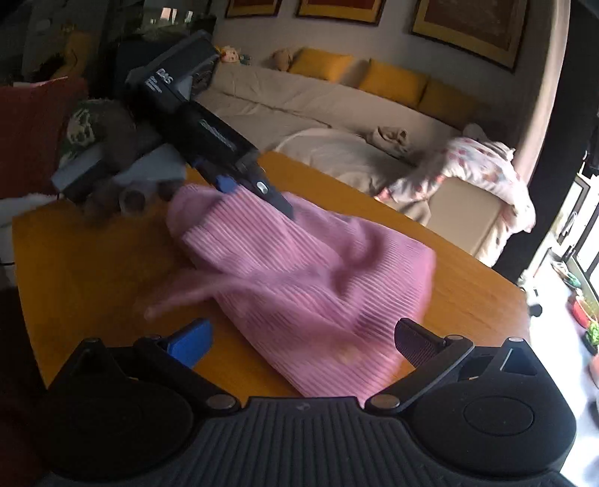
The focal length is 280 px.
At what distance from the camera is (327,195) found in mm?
451

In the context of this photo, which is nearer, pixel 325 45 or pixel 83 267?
pixel 83 267

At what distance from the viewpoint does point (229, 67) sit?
1.85 meters

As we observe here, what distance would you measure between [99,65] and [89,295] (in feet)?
9.38

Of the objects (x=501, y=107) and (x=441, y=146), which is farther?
(x=501, y=107)

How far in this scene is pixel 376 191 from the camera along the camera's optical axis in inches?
35.43

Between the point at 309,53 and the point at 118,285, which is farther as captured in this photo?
the point at 309,53

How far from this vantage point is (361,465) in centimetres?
3.9

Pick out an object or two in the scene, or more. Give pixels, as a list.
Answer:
- garment (311, 289)

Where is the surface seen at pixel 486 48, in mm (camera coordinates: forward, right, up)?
(1004, 1063, 1195)

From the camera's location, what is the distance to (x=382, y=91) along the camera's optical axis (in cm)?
140.6

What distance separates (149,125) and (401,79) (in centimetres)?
164.1

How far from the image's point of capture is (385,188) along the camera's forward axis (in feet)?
2.83

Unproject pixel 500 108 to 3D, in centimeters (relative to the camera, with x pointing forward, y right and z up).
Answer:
(110.5, 110.0, 81.3)

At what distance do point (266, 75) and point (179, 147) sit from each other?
1944 mm

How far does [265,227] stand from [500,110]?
162.4cm

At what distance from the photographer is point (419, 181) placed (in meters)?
0.79

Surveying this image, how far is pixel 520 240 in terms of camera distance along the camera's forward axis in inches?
41.08
